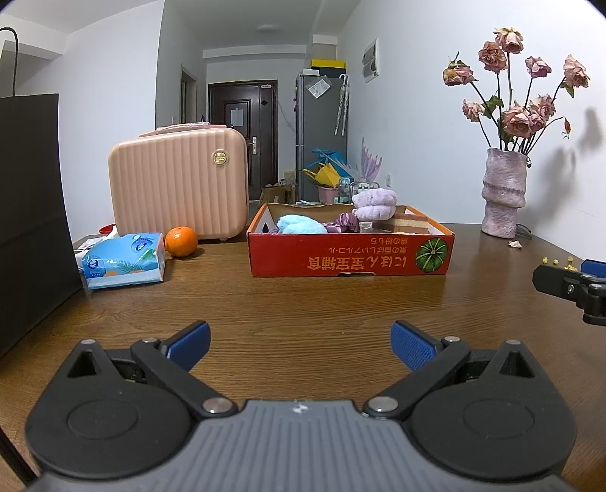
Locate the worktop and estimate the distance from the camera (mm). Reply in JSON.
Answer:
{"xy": [303, 302], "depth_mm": 363}

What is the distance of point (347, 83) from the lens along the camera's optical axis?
106.61 inches

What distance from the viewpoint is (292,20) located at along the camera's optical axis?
2.690 meters

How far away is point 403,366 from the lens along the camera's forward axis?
24.6cm

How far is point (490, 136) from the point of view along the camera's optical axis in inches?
33.99

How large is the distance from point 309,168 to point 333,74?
1172 millimetres

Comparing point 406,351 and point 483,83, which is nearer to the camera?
point 406,351

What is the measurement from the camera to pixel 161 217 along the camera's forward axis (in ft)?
1.750

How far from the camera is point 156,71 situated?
206.7cm

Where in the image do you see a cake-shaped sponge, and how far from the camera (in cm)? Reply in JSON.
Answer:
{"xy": [411, 223], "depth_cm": 45.3}

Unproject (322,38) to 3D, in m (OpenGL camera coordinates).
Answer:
(0.273, 2.861, -2.977)

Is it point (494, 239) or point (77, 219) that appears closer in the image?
point (494, 239)

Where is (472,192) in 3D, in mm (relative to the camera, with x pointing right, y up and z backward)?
(736, 263, -1039)

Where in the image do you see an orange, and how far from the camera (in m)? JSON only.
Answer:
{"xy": [181, 242], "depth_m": 0.483}

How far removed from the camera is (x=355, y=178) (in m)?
2.431

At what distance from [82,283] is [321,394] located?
1.365 feet

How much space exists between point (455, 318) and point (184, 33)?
3974 millimetres

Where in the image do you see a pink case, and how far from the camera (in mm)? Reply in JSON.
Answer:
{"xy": [178, 182], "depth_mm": 514}

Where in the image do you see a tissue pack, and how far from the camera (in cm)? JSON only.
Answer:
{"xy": [124, 261], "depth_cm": 36.8}

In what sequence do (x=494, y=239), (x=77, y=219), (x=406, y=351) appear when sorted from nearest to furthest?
(x=406, y=351) → (x=494, y=239) → (x=77, y=219)

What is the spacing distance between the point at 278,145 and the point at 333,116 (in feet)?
6.190

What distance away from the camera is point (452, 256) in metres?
0.506

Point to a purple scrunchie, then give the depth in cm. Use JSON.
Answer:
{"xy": [347, 223], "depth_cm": 46.1}
